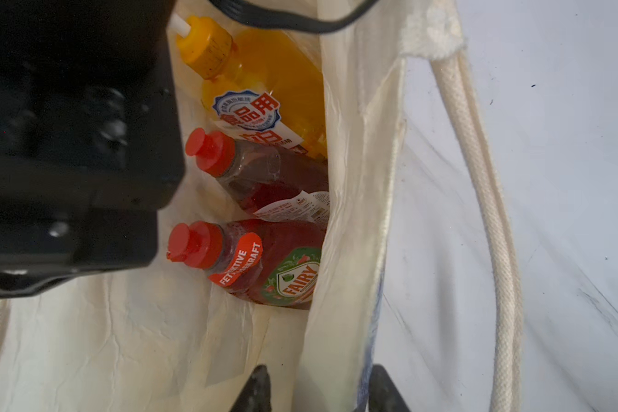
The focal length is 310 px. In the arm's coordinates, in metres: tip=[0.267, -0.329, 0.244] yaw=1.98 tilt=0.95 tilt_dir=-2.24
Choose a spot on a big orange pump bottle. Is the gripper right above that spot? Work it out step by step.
Big orange pump bottle: at (264, 73)
Spot straight below the gripper: (461, 342)
Gap right in the picture ≈ -0.074 m
Gap up in the picture ≈ 0.175 m
Picture right, in the arm's axes = (cos(yaw), sin(yaw)) = (cos(1.98), sin(1.98)) = (-0.398, 0.917)
Picture up, in the arm's axes = (-sin(yaw), cos(yaw)) = (-0.917, -0.398)
Move = gap right × picture right + gap up × picture up = -0.074 × (-0.398, 0.917) + 0.175 × (-0.917, -0.398) = (-0.131, -0.138) m
New position = tip + move = (0.267, -0.329) + (-0.131, -0.138) = (0.136, -0.467) m
Distance to move = √((-0.131)² + (-0.138)²) = 0.190 m
Lined up (within 0.02 m)? 0.190 ≥ 0.02, so no
